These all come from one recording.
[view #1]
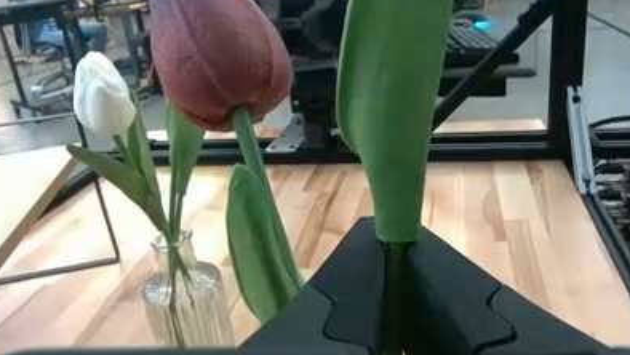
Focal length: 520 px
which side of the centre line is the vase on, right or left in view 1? left
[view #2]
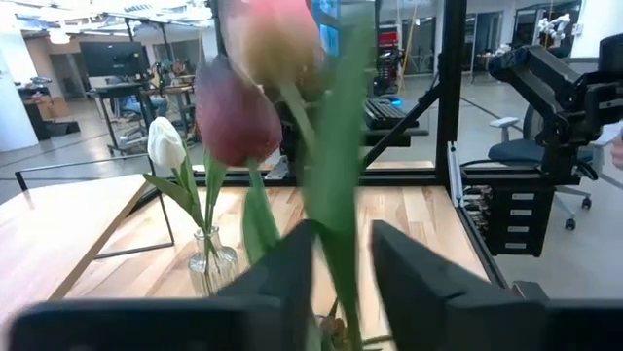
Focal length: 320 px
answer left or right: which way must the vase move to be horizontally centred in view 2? right
